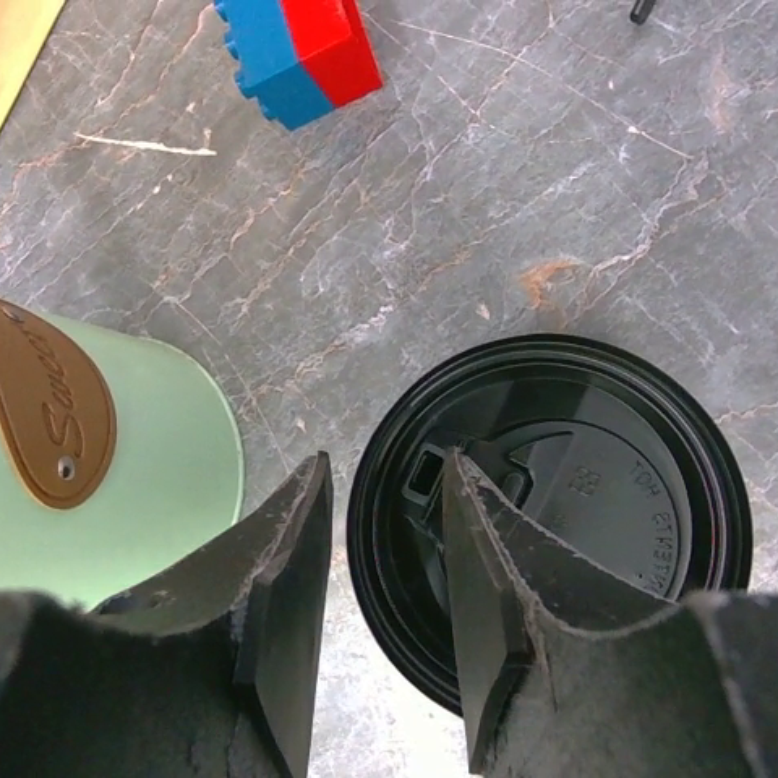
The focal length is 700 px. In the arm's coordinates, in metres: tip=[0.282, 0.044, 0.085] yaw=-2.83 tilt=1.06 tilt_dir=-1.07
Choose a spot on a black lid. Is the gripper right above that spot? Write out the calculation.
Black lid: pixel (585, 433)
Where the gripper would land: (425, 473)
Error right in the image ~ 0.040 m
Error up in the image ~ 0.009 m
Image right, in the arm's axes = (cos(yaw), sin(yaw)) = (cos(-2.83), sin(-2.83)) = (-0.952, -0.307)
Image up, in the arm's axes = (-sin(yaw), cos(yaw)) = (0.307, -0.952)
Move = error right * image right + error up * image up = 0.040 * (-0.952, -0.307) + 0.009 * (0.307, -0.952) = (-0.035, -0.021) m
New position = tip + move = (0.282, 0.044) + (-0.035, -0.021) = (0.247, 0.023) m
Distance to move = sqrt((-0.035)**2 + (-0.021)**2) = 0.041 m
Lined up (within 0.02 m)? 0.041 >= 0.02, so no
